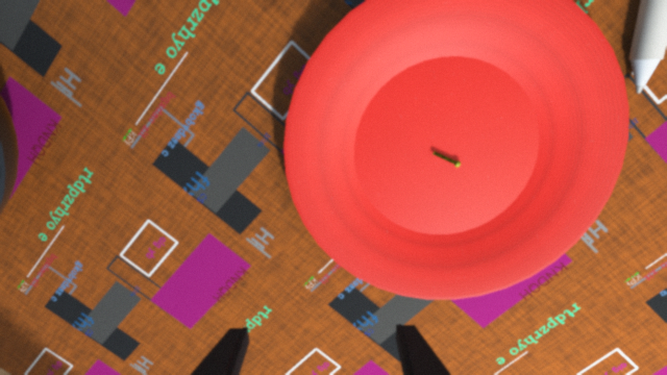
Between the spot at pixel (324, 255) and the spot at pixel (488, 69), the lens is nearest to the spot at pixel (488, 69).
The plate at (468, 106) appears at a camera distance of 25 centimeters.
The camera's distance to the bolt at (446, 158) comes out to 26 centimeters.
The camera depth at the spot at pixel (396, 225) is 28 centimeters.
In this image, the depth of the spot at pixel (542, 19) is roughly 22 centimeters.
